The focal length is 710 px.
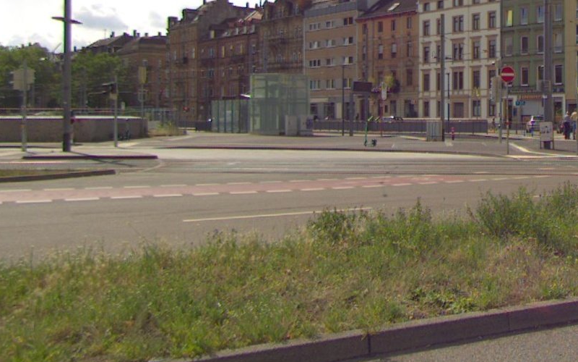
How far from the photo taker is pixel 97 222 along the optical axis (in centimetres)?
1025

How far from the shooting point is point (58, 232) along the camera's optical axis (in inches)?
370

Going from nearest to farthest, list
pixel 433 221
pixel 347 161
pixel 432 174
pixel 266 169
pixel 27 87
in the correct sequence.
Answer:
pixel 433 221 < pixel 432 174 < pixel 266 169 < pixel 347 161 < pixel 27 87

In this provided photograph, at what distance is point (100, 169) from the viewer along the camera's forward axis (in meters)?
18.6

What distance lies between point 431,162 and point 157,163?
25.6 ft

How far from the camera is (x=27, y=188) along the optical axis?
14.0 m

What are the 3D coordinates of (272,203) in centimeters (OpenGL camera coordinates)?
(-23, -34, -1179)

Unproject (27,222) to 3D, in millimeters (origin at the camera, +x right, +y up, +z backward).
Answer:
(-3218, -468, -10085)

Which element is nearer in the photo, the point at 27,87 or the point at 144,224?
the point at 144,224

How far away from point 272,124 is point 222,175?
3475 centimetres

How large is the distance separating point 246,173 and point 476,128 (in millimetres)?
35918

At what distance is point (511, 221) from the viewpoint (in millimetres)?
7181

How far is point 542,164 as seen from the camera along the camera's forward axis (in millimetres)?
18671

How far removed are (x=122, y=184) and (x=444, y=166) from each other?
317 inches

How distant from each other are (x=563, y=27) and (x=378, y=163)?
60856 mm

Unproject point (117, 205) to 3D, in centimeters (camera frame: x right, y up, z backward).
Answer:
(-252, -33, -1171)

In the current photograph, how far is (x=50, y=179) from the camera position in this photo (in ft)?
52.2

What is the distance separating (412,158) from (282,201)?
10.9 m

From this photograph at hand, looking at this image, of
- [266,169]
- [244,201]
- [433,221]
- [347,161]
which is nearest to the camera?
[433,221]

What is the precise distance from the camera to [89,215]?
10752 millimetres

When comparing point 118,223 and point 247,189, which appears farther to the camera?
point 247,189

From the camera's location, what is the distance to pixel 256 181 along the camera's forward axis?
15112 millimetres

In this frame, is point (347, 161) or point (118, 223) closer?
point (118, 223)
